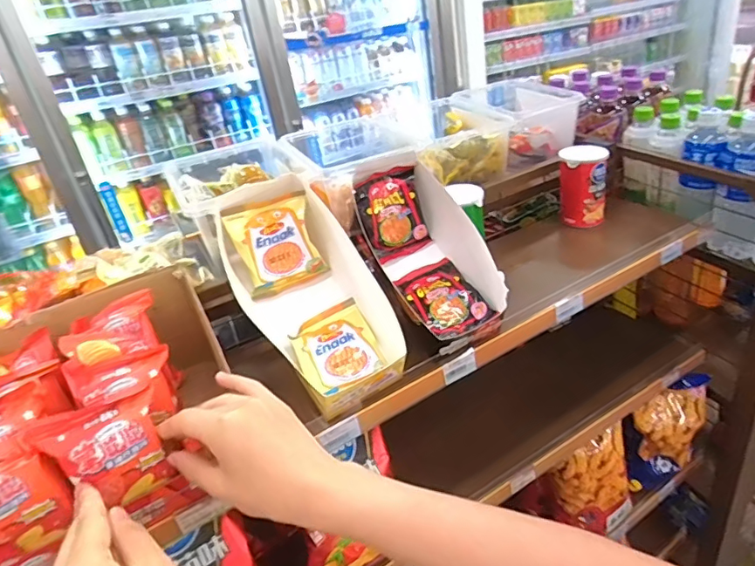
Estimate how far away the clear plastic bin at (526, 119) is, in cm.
90.2
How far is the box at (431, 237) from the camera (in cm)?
59.7
